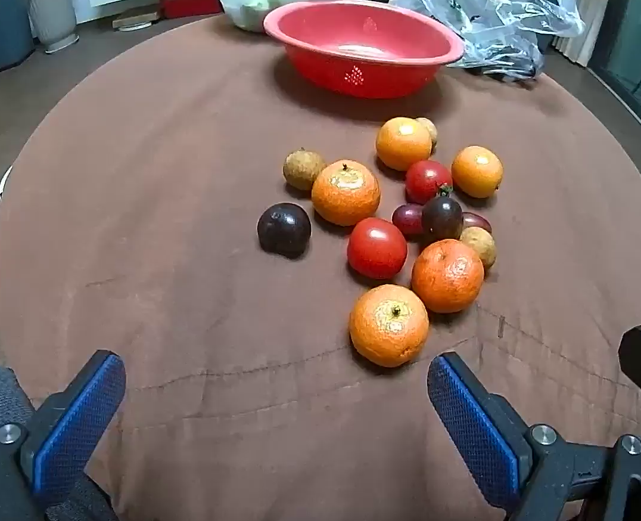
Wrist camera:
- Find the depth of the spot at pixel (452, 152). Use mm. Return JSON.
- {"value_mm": 278}
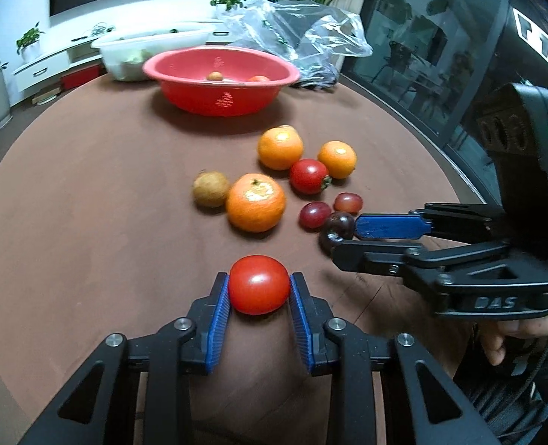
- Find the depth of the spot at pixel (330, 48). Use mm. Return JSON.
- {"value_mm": 277}
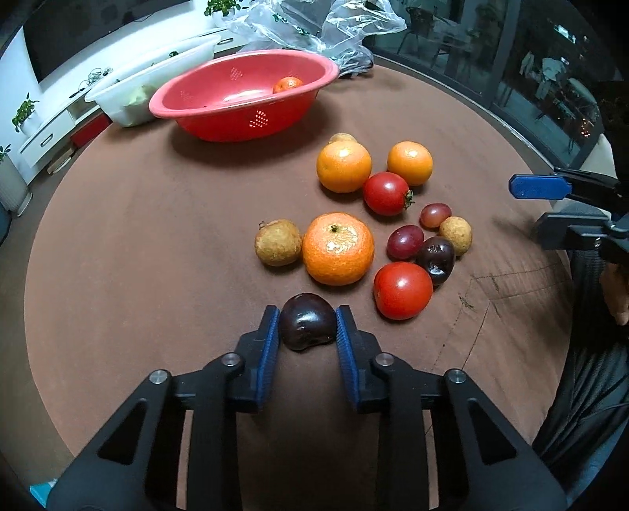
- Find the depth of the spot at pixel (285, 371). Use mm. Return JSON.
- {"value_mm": 115}
